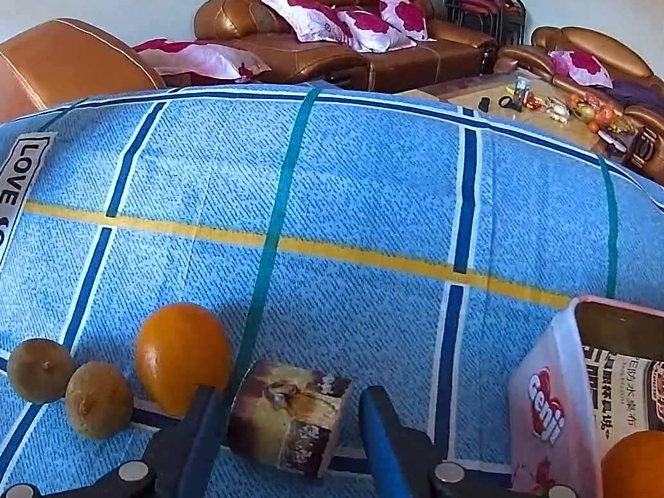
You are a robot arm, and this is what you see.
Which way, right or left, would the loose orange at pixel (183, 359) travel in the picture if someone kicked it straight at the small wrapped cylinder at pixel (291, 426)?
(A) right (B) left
A
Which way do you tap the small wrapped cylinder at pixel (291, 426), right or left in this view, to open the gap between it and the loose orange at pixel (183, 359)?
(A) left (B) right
B
